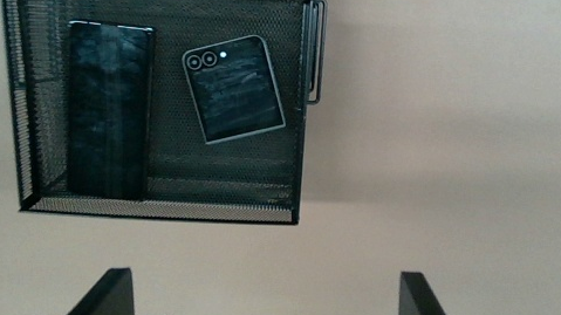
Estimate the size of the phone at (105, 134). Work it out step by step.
True size ≈ 15.9 cm
Opposite edges: (102, 196), (112, 23)
Size in pixels = √((112 - 102)² + (196 - 23)²) = 173 px
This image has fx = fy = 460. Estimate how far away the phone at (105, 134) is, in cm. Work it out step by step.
Depth = focal length · true size / size in pixels = 460 · 15.9 / 173 = 42.3 cm
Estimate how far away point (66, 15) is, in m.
0.41
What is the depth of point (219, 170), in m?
0.53
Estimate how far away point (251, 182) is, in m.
0.51
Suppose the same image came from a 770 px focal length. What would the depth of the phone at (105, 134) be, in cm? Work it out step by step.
Depth = focal length · true size / size in pixels = 770 · 15.9 / 173 = 70.8 cm
